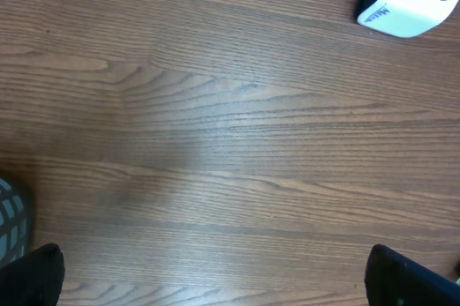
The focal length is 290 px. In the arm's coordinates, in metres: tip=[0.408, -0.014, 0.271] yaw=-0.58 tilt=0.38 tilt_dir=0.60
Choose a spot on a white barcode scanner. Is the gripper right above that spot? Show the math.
White barcode scanner: at (402, 18)
Going straight down, the gripper lands at: (177, 163)
Gap right in the picture ~ 0.266 m
Gap up in the picture ~ 0.180 m
Picture right, in the arm's axes = (cos(yaw), sin(yaw)) = (cos(-0.58), sin(-0.58)) = (0.836, -0.548)
Picture up, in the arm's axes = (-sin(yaw), cos(yaw)) = (0.548, 0.836)
Move = gap right * picture right + gap up * picture up = 0.266 * (0.836, -0.548) + 0.180 * (0.548, 0.836) = (0.321, 0.005) m
Target = tip + move = (0.408, -0.014) + (0.321, 0.005) = (0.729, -0.009) m
Distance to move = sqrt(0.321**2 + 0.005**2) = 0.321 m
Lined up (within 0.02 m)? 0.321 >= 0.02, so no
